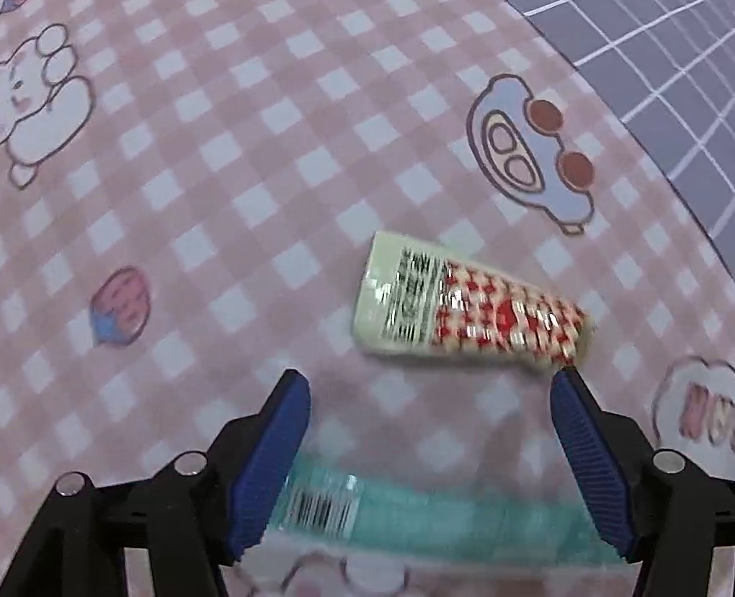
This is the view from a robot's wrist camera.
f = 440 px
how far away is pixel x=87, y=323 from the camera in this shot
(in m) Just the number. 0.126
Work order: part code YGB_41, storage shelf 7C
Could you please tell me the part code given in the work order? The part code is YGB_41.
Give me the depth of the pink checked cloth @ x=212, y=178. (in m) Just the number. 0.139
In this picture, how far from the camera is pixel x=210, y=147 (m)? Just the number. 0.140
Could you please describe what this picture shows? A gripper with two dark, blue-padded fingers is over a checked cloth with cartoon prints, with a small red-patterned packet and a long teal wrapper lying on it.
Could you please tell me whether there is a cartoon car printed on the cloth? Yes, there is.
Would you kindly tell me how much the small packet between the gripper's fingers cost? I'm sorry, but I can't tell its price from the photo.
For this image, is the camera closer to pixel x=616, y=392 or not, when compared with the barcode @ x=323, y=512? No.
